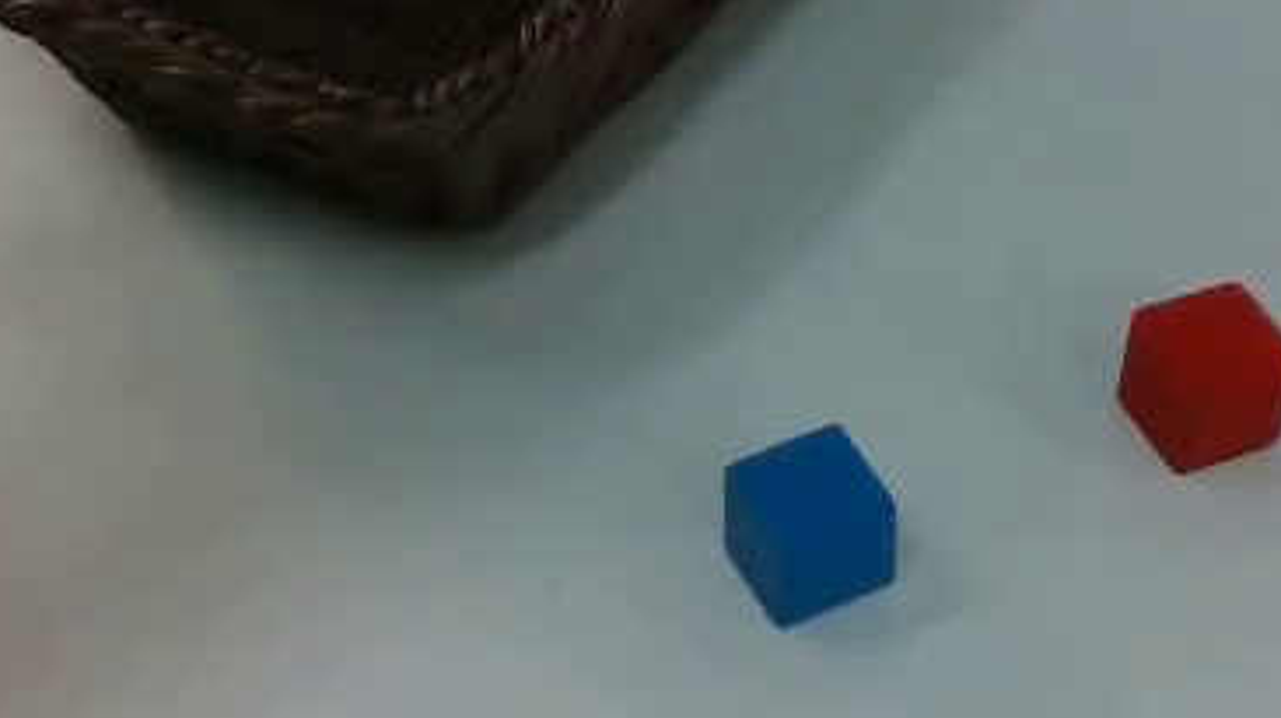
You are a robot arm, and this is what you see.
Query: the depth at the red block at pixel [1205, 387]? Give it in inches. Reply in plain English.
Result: The distance between the lens and the red block at pixel [1205, 387] is 19.0 inches.
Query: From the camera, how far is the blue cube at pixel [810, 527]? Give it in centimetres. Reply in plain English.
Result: The blue cube at pixel [810, 527] is at a depth of 46.0 centimetres.
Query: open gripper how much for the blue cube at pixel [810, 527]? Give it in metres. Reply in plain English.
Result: The width across the blue cube at pixel [810, 527] works out to 0.038 metres.
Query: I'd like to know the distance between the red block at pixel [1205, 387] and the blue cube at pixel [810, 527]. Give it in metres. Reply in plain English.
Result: The real-world distance between the red block at pixel [1205, 387] and the blue cube at pixel [810, 527] is approximately 0.099 metres.
